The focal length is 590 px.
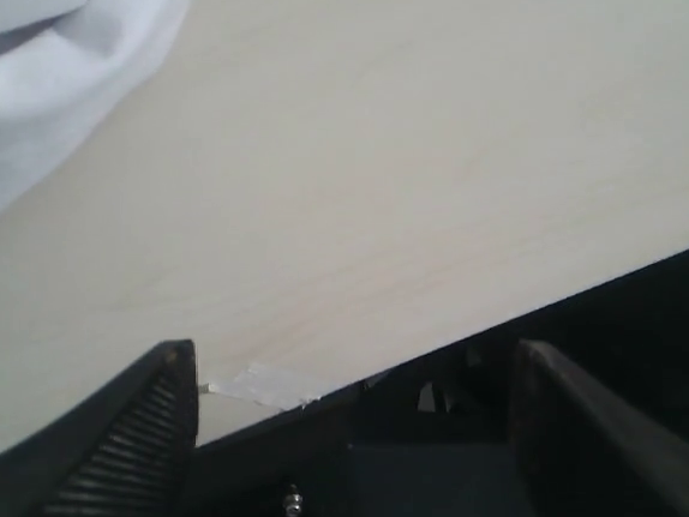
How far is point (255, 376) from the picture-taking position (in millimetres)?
263

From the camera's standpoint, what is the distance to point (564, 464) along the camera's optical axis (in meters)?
0.097

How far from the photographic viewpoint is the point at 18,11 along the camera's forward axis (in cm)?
13.6

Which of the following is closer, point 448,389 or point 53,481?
point 53,481

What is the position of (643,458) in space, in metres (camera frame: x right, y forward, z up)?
(0.039, 0.078, -0.026)

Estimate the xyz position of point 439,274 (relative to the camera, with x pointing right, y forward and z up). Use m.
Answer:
(0.040, 0.249, -0.007)

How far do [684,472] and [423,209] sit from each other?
16.6 centimetres

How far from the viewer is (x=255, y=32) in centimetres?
19.4

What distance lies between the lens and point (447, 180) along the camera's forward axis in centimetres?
22.9

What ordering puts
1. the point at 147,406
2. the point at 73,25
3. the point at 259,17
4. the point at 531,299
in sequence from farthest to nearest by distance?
the point at 531,299
the point at 259,17
the point at 73,25
the point at 147,406

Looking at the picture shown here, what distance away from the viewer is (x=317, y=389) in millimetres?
271

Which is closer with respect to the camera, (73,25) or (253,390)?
(73,25)

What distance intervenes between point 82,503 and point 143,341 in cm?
18.1

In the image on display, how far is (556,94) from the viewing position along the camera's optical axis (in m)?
0.217

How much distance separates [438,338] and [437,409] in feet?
0.166

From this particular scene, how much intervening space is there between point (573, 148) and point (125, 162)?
168 millimetres

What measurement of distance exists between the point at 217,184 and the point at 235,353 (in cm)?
7.8

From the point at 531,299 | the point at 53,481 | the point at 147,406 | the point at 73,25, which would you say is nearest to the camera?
the point at 53,481

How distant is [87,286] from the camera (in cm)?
23.2

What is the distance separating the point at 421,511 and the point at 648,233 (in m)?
0.165

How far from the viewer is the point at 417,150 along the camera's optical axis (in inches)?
8.70

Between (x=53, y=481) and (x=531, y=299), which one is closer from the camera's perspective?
(x=53, y=481)

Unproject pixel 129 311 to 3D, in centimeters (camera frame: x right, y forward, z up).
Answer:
(-8.6, 24.0, -2.1)
